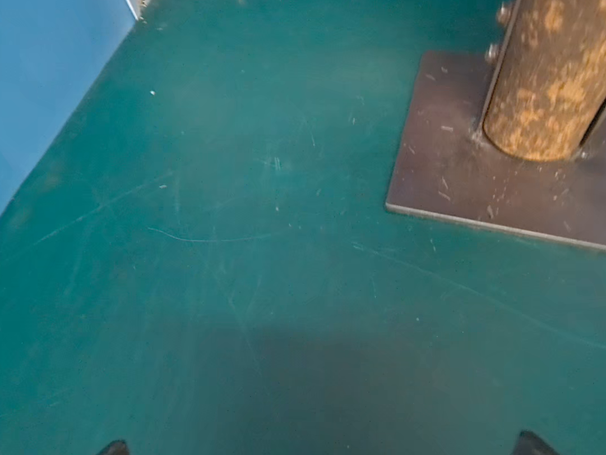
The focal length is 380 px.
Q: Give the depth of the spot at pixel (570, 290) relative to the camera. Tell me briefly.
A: That's 0.173 meters.
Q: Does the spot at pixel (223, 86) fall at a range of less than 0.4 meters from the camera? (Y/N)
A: Y
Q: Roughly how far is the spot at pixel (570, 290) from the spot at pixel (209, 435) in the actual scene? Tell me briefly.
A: It's about 0.176 meters.
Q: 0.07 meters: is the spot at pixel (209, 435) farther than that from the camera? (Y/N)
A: Y
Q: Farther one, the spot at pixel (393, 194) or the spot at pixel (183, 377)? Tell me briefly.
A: Probably the spot at pixel (393, 194).
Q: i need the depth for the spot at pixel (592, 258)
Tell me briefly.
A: It's roughly 0.179 meters from the lens.
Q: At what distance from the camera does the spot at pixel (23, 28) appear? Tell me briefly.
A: Estimated at 0.311 meters.
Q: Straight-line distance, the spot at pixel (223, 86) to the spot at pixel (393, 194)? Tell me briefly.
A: Roughly 0.158 meters in a straight line.
